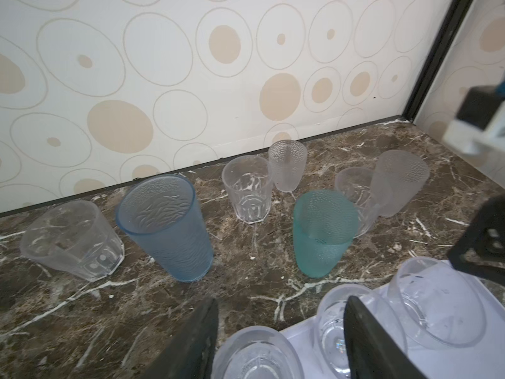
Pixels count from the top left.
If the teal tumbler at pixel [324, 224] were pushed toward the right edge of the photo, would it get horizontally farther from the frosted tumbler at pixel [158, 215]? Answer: yes
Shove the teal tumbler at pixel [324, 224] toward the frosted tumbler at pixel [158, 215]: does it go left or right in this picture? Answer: left
